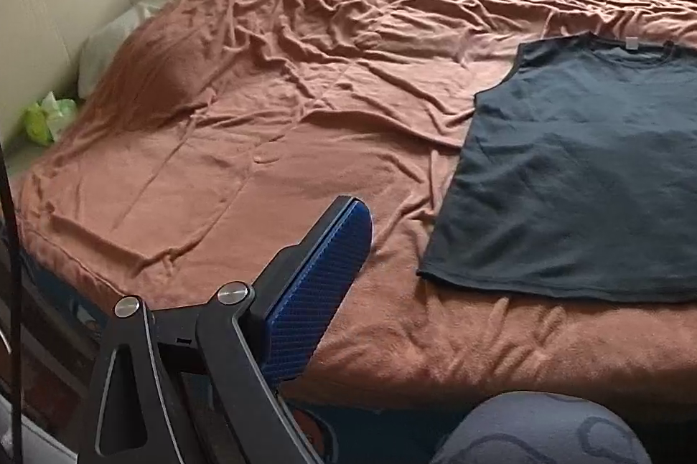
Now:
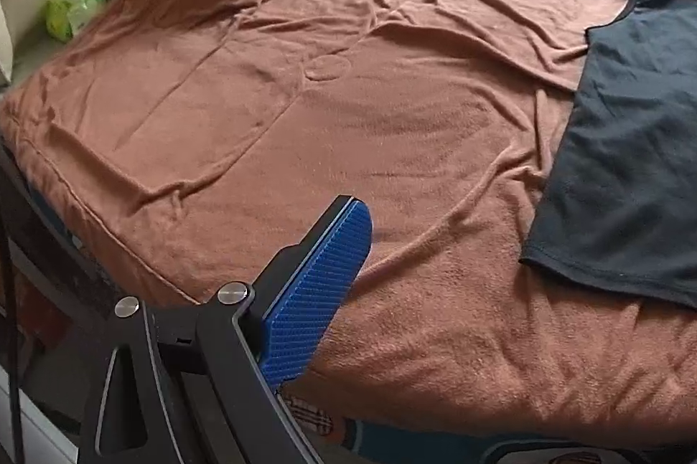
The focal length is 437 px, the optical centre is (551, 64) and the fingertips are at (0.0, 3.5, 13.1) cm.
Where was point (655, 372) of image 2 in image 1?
[523, 345]
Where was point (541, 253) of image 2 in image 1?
[432, 267]
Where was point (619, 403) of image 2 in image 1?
[496, 368]
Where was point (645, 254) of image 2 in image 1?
[514, 262]
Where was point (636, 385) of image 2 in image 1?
[508, 354]
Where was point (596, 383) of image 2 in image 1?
[477, 354]
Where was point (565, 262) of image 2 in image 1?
[451, 272]
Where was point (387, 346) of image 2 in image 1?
[329, 340]
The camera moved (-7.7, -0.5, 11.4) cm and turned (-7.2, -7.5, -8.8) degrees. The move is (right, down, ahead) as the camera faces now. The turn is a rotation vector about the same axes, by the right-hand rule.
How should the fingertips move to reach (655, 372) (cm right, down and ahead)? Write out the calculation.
Same point in image 1: (523, 345)
Lens distortion: too large to triangulate
Depth ≈ 21.4 cm
Right of the camera ≈ 6.3 cm
Down from the camera ≈ 18.9 cm
From the fingertips = (right, down, depth) - fingertips = (6.3, 18.9, 21.4) - (0.0, 3.5, 13.1) = (6.3, 15.4, 8.3) cm
Would the fingertips close on that exact spot? no
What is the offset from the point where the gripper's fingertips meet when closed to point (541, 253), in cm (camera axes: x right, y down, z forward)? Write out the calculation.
Same point in image 1: (432, 267)
Lens distortion: too large to triangulate
Depth ≈ 28.2 cm
Right of the camera ≈ -0.7 cm
Down from the camera ≈ 13.1 cm
From the fingertips = (right, down, depth) - fingertips = (-0.7, 13.1, 28.2) - (0.0, 3.5, 13.1) = (-0.7, 9.6, 15.1) cm
Would the fingertips close on that exact spot? no
